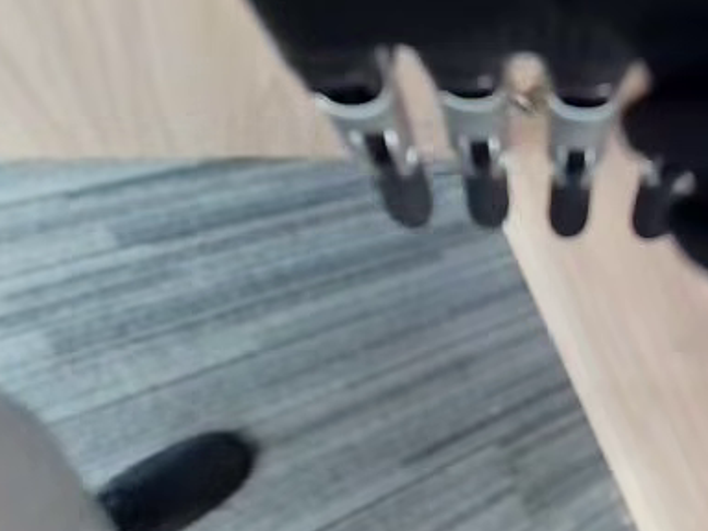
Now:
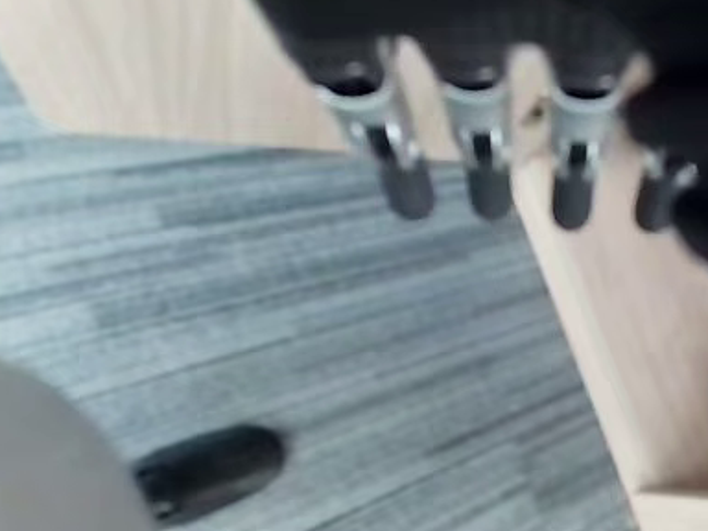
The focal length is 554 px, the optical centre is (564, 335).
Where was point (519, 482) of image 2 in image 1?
[504, 486]
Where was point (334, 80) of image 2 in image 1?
on the gripper
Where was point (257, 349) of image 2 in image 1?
[221, 365]
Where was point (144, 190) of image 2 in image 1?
[97, 211]
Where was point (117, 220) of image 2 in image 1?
[70, 243]
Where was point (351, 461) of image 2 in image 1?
[325, 474]
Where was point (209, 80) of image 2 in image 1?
[134, 92]
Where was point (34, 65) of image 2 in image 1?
out of view
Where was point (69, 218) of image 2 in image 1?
[21, 245]
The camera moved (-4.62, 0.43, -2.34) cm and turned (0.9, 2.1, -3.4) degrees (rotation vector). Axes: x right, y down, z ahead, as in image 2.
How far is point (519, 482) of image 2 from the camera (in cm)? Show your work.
In image 1: (504, 486)
Lens distortion: small
Corrected for the turn = (504, 486) rotated by (-0.9, -2.1, 3.4) degrees = (474, 492)
Disparity in x = 474 - 519 = -45 px
Pixels from centre = 474 - 564 = -90 px
Depth = (focal length * move right - pixels from centre * move ahead) / disparity = (554 * (-4.62) - (-90) * (-2.34)) / (-45) = (-2559.48 - 210.6) / (-45) = -2770.08 / (-45) = 61.6 cm
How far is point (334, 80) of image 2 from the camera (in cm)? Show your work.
In image 1: it moves with the camera, so can't triangulate
Depth by eye ~ 10.3 cm
